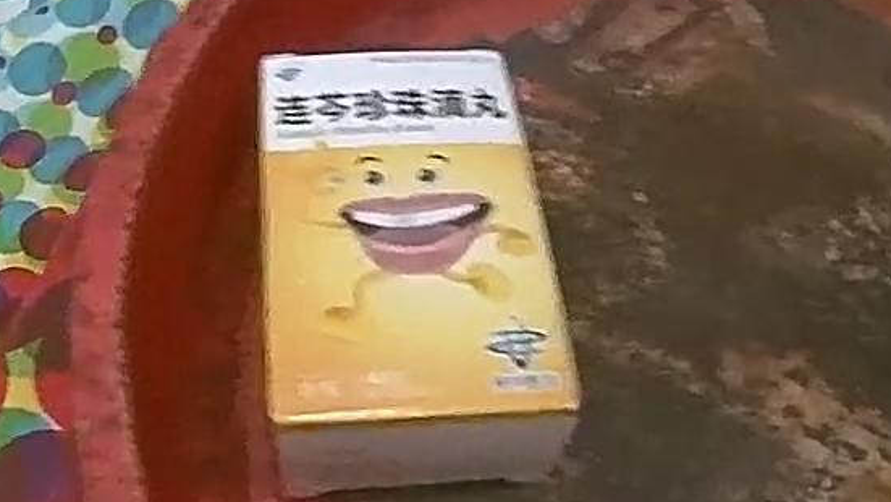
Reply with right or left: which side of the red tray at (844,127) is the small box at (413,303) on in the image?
Left.
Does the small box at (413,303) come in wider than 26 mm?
Yep.
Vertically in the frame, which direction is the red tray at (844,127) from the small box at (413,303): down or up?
Up.
